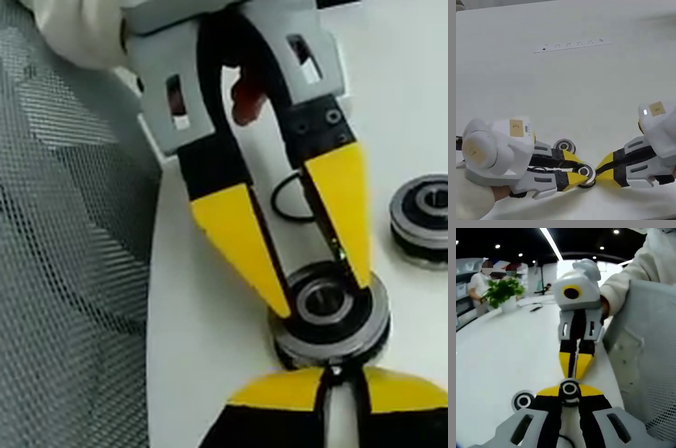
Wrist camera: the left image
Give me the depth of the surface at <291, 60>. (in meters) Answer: 0.139m or so.
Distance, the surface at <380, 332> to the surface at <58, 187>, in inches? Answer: 8.0in or so.
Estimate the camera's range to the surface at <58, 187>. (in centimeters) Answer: Looks like 23.3cm.
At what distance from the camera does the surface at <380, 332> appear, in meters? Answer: The depth is 0.115m.
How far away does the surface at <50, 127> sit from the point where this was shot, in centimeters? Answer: It's about 24.4cm away.
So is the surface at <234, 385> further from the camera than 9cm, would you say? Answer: yes
